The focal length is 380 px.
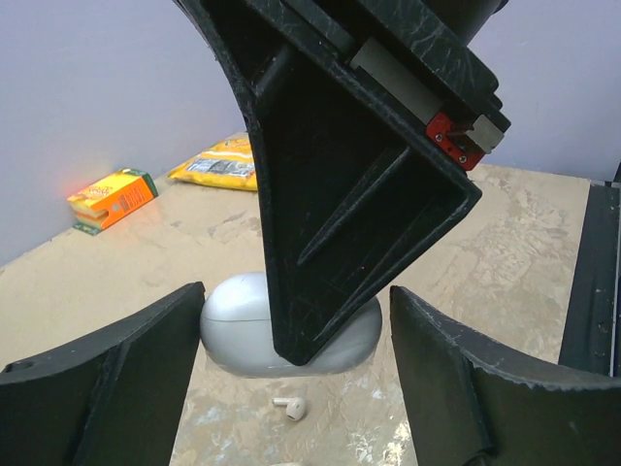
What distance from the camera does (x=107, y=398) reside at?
78 millimetres

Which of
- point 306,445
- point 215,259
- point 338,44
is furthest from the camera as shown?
point 215,259

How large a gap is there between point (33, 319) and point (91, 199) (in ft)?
0.709

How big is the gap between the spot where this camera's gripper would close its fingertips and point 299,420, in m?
0.208

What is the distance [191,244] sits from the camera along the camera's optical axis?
0.539 m

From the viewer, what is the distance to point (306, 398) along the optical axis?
32.7cm

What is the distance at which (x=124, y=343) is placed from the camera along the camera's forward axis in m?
0.087

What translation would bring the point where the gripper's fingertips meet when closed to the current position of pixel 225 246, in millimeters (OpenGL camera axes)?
(-118, 10, -377)

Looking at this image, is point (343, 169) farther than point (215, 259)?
No

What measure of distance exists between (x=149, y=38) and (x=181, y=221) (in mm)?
347

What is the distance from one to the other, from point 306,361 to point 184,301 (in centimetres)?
4.5

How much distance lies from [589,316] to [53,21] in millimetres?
773

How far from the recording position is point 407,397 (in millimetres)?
121

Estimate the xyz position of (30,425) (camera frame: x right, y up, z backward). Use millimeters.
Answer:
(-44, -29, -57)

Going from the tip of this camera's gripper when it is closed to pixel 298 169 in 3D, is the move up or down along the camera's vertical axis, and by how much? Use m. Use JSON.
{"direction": "up", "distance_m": 0.043}

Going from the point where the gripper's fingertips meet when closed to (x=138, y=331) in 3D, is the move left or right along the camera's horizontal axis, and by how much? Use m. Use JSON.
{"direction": "left", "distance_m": 0.037}

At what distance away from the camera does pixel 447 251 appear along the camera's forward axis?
45.5 cm

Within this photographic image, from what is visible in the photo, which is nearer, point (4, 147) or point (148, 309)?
point (148, 309)

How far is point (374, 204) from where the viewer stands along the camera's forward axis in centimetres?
11.1

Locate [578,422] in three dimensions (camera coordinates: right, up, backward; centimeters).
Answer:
(3.4, -2.4, -4.8)

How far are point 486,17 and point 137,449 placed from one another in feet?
0.506

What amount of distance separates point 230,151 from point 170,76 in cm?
18.0

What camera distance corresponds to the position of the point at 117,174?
66.4 cm

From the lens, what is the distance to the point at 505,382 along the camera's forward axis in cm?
6.4

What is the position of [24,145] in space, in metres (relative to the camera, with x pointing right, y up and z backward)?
(-0.431, 0.134, -0.552)

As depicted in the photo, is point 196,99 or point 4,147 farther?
point 196,99

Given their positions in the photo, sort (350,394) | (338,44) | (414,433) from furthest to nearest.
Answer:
(350,394)
(414,433)
(338,44)
